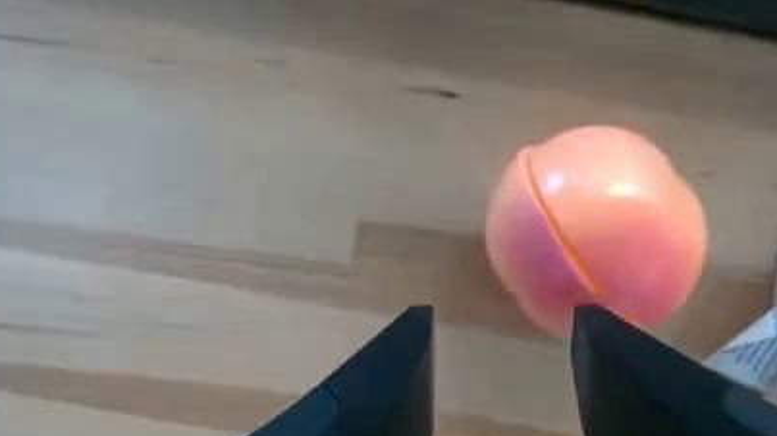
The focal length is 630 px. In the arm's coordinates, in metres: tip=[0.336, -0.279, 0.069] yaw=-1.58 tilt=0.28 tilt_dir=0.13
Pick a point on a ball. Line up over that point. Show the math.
Ball: pixel (598, 232)
Where the gripper would land: (499, 284)
Error right in the image ≈ 0.022 m
Error up in the image ≈ 0.014 m
Image right, in the arm's axes = (cos(yaw), sin(yaw)) = (cos(-1.58), sin(-1.58)) = (-0.009, -1.000)
Image up, in the arm's axes = (-sin(yaw), cos(yaw)) = (1.000, -0.009)
Move = error right × image right + error up × image up = 0.022 × (-0.009, -1.000) + 0.014 × (1.000, -0.009) = (0.014, -0.022) m
Goal = tip + move = (0.336, -0.279) + (0.014, -0.022) = (0.350, -0.301) m
Distance to move = √(0.014² + (-0.022)²) = 0.026 m
Lined up already (within 0.02 m)? 0.026 ≥ 0.02, so no
